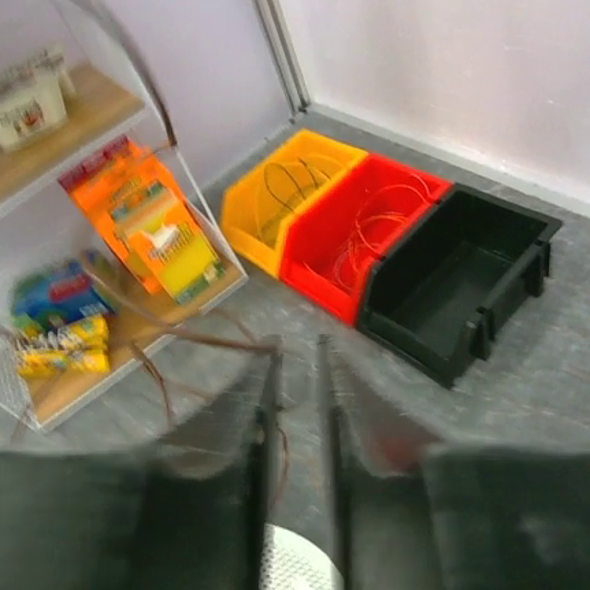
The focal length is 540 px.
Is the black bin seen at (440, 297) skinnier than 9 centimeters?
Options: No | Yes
No
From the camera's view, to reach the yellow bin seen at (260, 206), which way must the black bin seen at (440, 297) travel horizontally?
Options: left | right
left
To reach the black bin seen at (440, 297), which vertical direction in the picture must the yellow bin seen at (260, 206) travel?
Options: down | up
down
